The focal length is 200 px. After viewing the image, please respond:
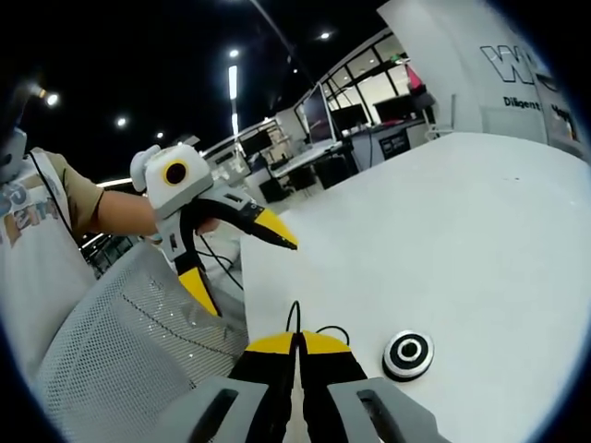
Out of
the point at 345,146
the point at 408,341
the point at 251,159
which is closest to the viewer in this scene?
the point at 408,341

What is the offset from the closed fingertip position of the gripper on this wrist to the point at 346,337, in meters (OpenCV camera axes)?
(0.044, 0.039, 0.044)

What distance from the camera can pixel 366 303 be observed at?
0.20 metres

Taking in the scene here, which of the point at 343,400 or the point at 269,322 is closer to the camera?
the point at 343,400

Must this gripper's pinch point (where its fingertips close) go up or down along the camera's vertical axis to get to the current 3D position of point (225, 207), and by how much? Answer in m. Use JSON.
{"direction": "up", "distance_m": 0.091}

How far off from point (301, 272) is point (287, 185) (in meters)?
2.70

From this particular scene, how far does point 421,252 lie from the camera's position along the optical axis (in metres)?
0.21

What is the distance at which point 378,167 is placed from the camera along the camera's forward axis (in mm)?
575

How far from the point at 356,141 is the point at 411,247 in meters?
1.73

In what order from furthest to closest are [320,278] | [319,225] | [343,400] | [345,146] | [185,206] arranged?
[345,146] → [319,225] → [320,278] → [185,206] → [343,400]

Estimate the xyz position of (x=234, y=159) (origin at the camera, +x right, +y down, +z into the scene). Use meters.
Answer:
(-1.389, -1.647, 3.891)

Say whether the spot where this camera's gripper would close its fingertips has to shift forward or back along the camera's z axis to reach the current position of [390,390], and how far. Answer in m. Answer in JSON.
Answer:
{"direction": "back", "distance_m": 0.081}

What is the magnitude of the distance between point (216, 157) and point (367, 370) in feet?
15.06

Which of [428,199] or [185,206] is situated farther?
[428,199]

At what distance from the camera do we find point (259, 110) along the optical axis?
3427 mm

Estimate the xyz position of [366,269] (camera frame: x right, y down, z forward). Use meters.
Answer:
(0.088, 0.046, 0.238)

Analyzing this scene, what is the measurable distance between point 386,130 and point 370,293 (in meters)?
1.82

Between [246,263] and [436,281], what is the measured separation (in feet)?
1.12

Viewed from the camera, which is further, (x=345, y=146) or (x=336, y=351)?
(x=345, y=146)

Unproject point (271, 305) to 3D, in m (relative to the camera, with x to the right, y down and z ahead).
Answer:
(-0.037, 0.098, 0.255)

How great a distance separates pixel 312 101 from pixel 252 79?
273.3cm

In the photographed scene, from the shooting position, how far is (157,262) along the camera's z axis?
237 millimetres

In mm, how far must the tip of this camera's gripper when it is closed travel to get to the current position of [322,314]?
91

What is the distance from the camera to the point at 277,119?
3.71 metres

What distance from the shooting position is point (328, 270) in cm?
26.9

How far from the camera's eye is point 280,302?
0.832 ft

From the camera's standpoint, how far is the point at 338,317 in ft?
0.64
